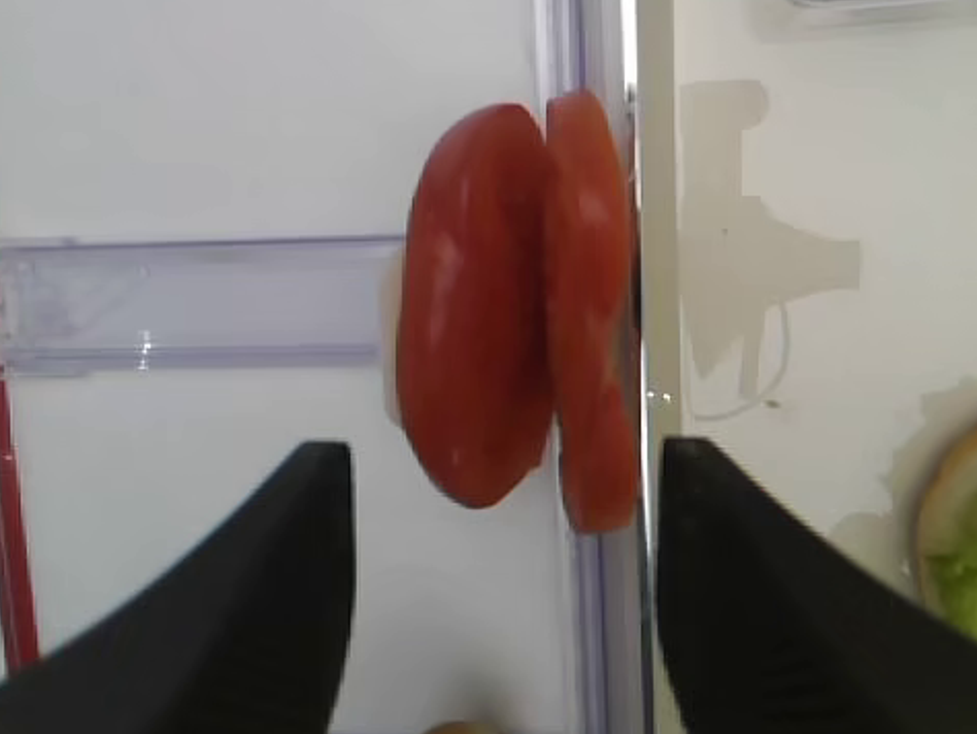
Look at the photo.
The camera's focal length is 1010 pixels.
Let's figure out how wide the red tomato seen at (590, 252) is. Best guess: 0.016 meters.
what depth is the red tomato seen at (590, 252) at Roughly 0.185 meters from the viewpoint.
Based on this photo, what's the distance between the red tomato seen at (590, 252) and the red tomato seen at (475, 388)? About 0.036 meters.
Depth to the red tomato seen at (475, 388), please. The red tomato seen at (475, 388) sits about 0.198 meters away.
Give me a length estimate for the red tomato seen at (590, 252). It's 0.087 meters long.
